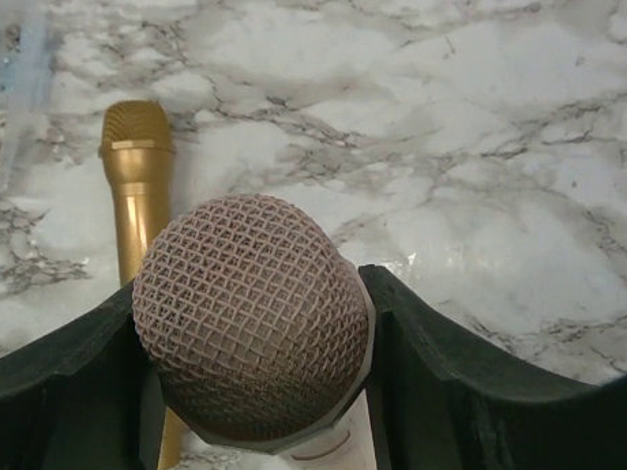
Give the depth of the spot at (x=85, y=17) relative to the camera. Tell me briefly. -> Somewhere near 15.0 inches.
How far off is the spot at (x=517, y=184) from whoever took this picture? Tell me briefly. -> Its depth is about 14.1 inches.
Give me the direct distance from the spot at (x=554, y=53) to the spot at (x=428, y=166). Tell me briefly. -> Best guess: 4.6 inches.
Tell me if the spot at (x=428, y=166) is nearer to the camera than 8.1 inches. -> nope
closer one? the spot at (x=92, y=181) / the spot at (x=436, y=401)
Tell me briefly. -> The spot at (x=436, y=401), by the look of it.
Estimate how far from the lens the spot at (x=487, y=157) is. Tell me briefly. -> Depth: 14.2 inches.
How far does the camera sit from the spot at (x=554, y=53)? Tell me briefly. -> Maybe 14.3 inches.
